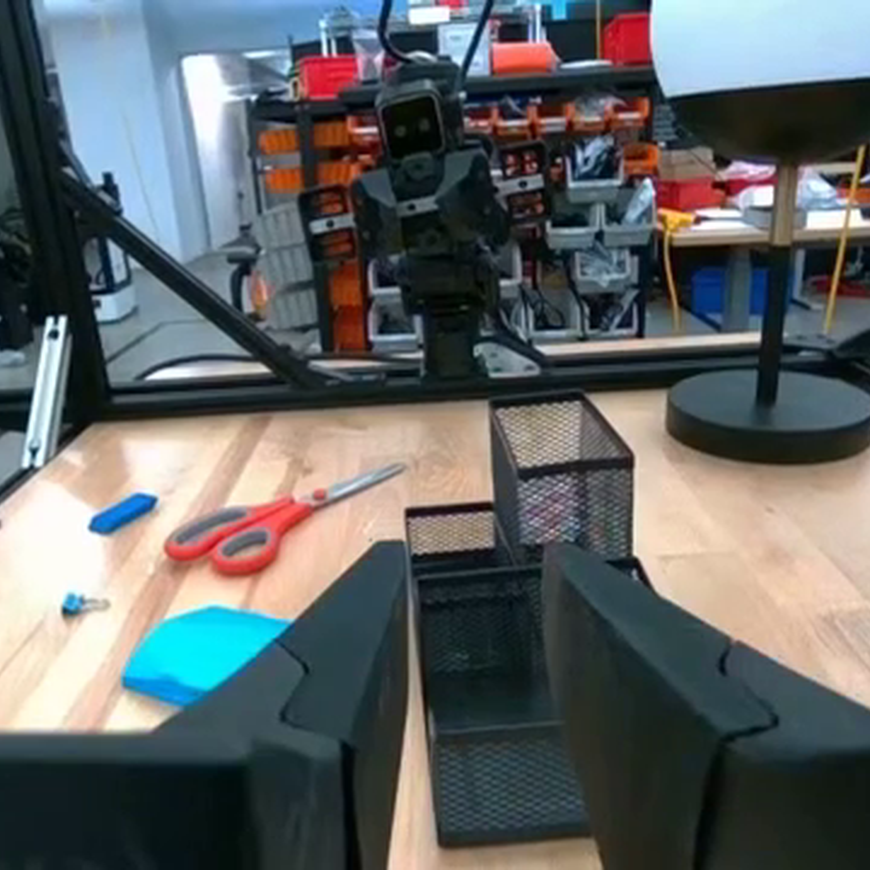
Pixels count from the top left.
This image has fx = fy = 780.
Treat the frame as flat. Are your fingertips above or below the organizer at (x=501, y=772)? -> above
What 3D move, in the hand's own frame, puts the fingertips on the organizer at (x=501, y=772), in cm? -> right 3.1cm, down 17.4cm, forward 14.4cm
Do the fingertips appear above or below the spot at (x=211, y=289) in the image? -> below
